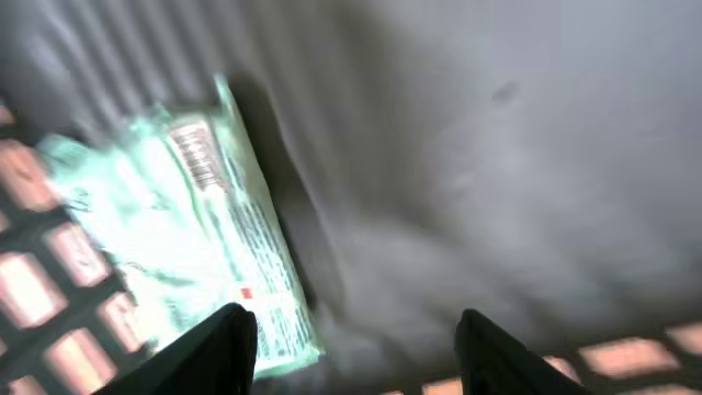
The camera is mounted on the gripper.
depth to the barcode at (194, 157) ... 0.128 metres
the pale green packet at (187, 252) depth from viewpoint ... 0.140 metres
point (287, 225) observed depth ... 0.156 metres
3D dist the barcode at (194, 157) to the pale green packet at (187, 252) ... 0.039 metres
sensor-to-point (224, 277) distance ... 0.144 metres
